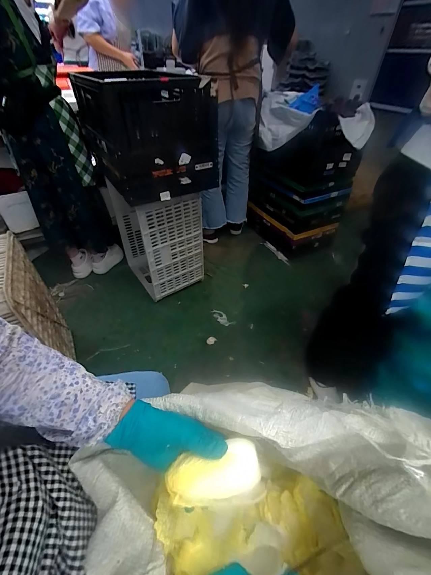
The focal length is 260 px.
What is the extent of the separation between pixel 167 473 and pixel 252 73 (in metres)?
2.280

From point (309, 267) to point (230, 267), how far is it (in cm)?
56.8

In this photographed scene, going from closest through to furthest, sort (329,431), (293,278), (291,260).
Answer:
(329,431) < (293,278) < (291,260)

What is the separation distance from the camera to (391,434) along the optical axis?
29.3 centimetres

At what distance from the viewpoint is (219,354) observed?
50.84 inches

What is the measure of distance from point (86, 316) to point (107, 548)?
4.153 feet

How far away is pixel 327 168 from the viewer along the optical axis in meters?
1.734

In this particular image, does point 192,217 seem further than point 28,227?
No

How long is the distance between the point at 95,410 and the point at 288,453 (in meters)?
0.250

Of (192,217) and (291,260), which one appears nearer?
(192,217)

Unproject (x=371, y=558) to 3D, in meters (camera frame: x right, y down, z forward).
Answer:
(0.154, 0.267, 0.257)

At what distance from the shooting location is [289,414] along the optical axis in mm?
339

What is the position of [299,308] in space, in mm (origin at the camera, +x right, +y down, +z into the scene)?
(476, 118, 1481)

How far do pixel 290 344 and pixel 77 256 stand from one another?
1.449 meters

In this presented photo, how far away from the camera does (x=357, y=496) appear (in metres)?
0.314

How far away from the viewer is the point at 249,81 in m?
1.830

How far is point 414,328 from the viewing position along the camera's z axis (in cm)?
70.5

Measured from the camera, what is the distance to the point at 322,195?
1.827m

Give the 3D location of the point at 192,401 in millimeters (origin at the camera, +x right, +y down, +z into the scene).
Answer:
(-32, 160, 368)

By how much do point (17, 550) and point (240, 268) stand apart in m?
1.754

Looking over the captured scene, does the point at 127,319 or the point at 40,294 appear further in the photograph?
the point at 127,319

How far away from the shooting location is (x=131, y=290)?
1.680 metres

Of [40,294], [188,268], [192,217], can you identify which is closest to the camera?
[40,294]
